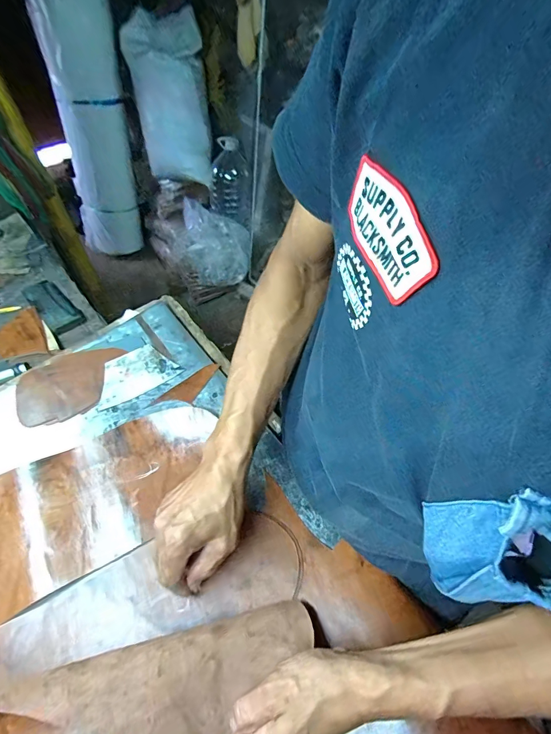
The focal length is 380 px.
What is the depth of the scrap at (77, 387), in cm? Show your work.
Endpoints: (15, 398), (125, 351)
Physical size ≈ 17.1 cm
Size in the image = sqrt((125 - 15)^2 + (398 - 351)^2) = 120 px
Depth = focal length * physical size / size in the image = 380 * 17.1 / 120 = 54.2 cm
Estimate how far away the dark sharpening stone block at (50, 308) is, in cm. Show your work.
Endpoints: (35, 284), (73, 329)
Physical size ≈ 10.4 cm
Size in the image = sqrt((73 - 35)^2 + (329 - 284)^2) = 59 px
Depth = focal length * physical size / size in the image = 380 * 10.4 / 59 = 67.0 cm
